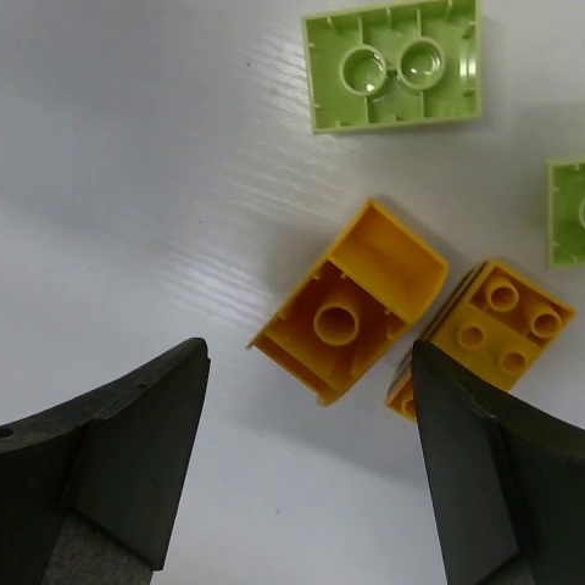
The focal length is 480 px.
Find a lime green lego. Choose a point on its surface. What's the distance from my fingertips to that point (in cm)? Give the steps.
Where the fingertips would meet: at (307, 350), depth ~ 14.9 cm
Lime green lego: at (393, 66), depth ~ 13.2 cm
Forward = object depth - fingertip depth = 13.2 - 14.9 = -1.7 cm
Right of the fingertips ~ 2.4 cm
Down from the fingertips ~ -8.1 cm
Total distance = sqrt(forward**2 + right**2 + down**2) = sqrt((-1.7)**2 + 2.4**2 + (-8.1)**2) = 8.6 cm
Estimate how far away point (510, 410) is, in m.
0.089
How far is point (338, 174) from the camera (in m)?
0.162
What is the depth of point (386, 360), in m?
0.182
